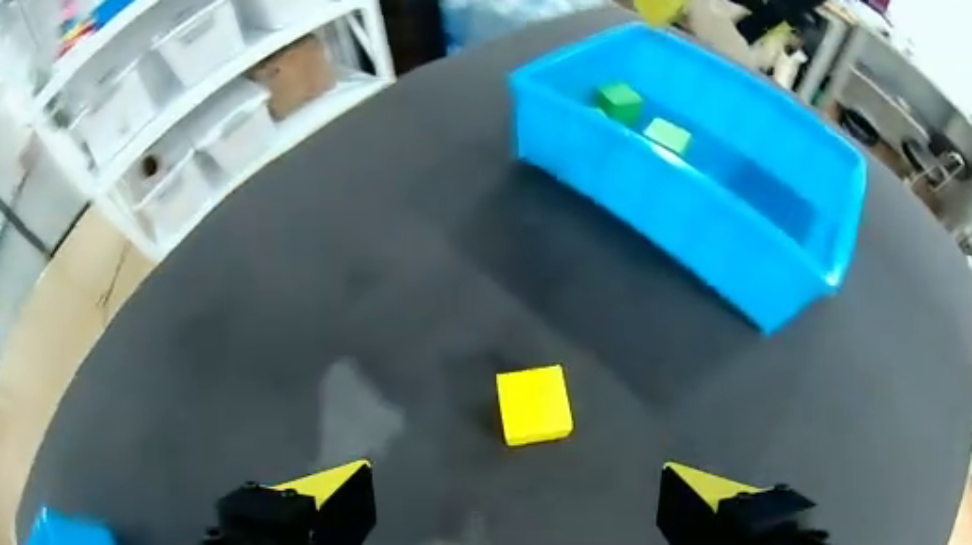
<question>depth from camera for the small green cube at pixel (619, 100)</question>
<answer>Roughly 10.3 in.</answer>
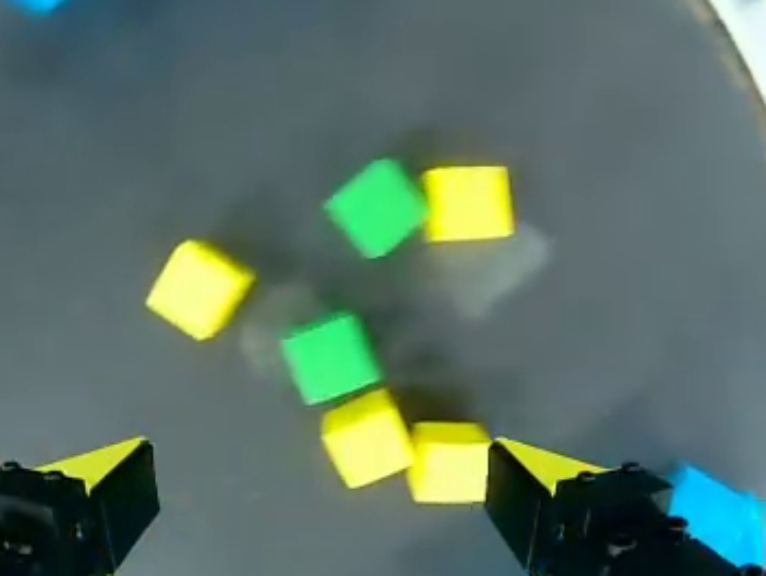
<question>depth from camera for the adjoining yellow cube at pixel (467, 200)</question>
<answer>Roughly 7.0 in.</answer>
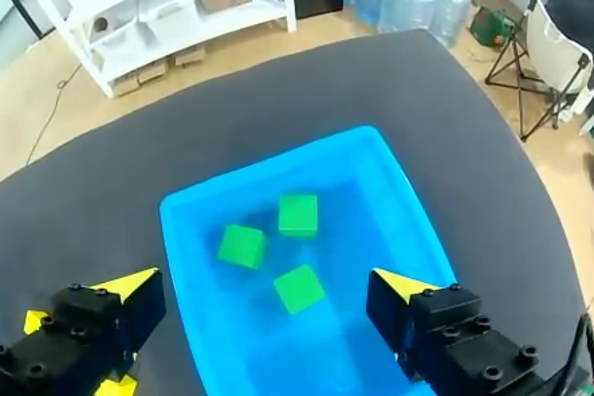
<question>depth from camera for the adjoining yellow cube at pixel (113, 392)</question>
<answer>Roughly 6.4 in.</answer>
